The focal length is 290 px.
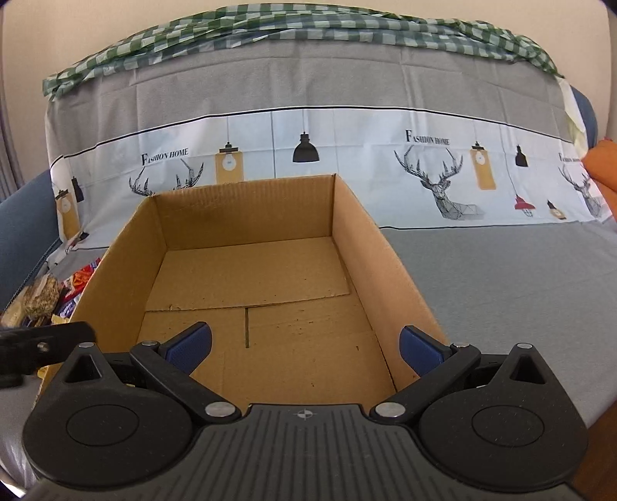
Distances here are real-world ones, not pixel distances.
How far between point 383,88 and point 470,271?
0.41 metres

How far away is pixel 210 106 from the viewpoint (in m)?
0.50

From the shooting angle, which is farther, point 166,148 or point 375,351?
point 166,148

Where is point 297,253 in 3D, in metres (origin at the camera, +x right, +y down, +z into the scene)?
(-0.014, -0.009, 0.419)

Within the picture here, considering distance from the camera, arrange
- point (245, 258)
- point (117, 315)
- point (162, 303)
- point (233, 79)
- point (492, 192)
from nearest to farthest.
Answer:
point (117, 315) < point (162, 303) < point (245, 258) < point (233, 79) < point (492, 192)

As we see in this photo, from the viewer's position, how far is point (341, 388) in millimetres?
242

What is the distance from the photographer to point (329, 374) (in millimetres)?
258

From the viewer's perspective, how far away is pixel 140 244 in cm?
30.4

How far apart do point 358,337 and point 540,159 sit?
67.0 centimetres

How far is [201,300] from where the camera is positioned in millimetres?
340

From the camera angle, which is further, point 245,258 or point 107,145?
point 107,145

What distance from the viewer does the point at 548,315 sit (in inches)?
12.04

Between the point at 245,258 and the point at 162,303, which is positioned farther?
the point at 245,258

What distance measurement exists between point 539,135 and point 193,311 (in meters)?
0.84

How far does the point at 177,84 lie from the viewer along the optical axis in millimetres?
478

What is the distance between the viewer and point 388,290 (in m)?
0.23

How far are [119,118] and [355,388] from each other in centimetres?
67.8

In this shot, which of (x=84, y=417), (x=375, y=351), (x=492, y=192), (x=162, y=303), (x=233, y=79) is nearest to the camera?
(x=84, y=417)

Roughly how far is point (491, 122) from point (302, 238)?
0.54 m

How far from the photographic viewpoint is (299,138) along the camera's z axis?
20.90 inches

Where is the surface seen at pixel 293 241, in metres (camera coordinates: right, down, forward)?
(-0.021, -0.028, 0.442)

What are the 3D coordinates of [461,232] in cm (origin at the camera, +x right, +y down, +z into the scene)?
(32.0, -5.5, 53.5)

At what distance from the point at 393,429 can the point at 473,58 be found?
0.79 metres
